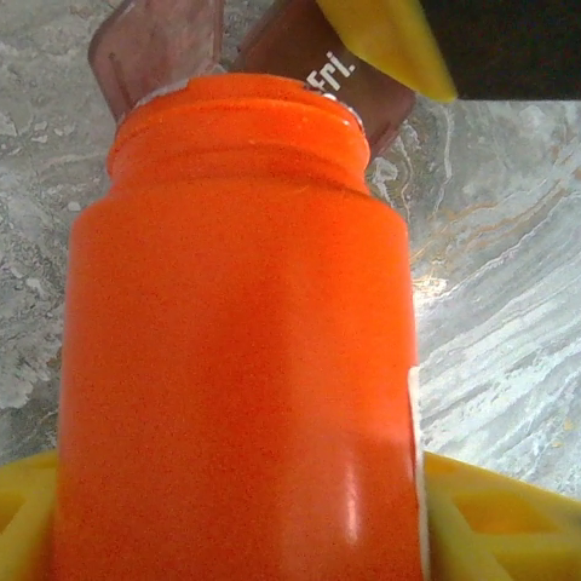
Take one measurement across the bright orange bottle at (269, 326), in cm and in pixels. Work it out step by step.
Physical size ≈ 5.0 cm
Opposite edges: (65, 326), (414, 326)
Apparent size = 414 - 65 = 349 px
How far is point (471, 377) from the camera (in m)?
0.152
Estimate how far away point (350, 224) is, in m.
0.063
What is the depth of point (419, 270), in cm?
14.3
